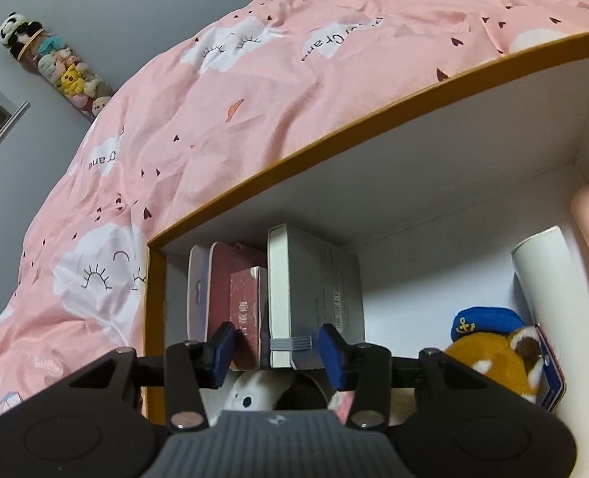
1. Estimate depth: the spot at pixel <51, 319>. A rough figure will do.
33 cm
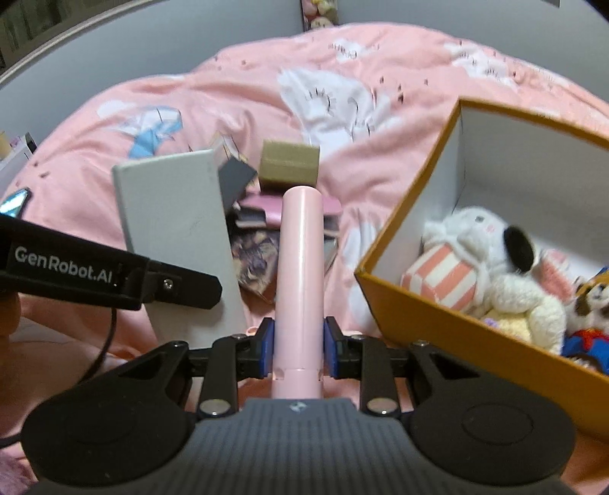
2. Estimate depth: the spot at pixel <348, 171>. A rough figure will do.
32 cm
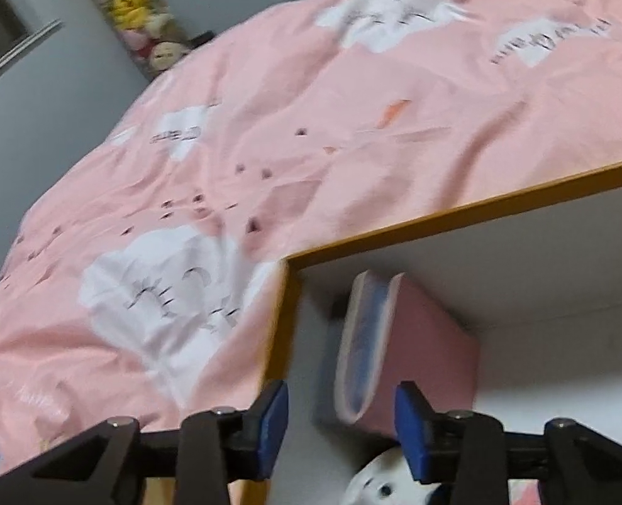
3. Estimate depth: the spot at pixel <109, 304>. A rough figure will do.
42 cm
